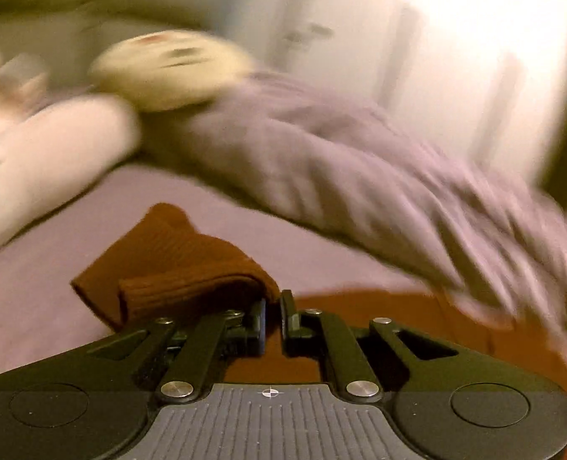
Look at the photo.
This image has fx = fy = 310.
Q: So how far away from us is the spot at pixel [480, 79] in this picture? No need to be exact.
A: About 1673 millimetres
Q: Please report the distance between the lens and the spot at pixel [54, 336]. No need to be exact.
A: About 228 millimetres
Q: In this picture, how far from the camera is the spot at pixel [332, 30]? No need to be exact.
A: About 1866 millimetres
Q: In terms of distance to the camera, which is greater: the spot at pixel [107, 26] or the spot at pixel [333, 274]?
A: The spot at pixel [107, 26]
Q: Has the spot at pixel [346, 70] got more than 4000 millimetres of space between it and the camera? Yes or no?
A: No
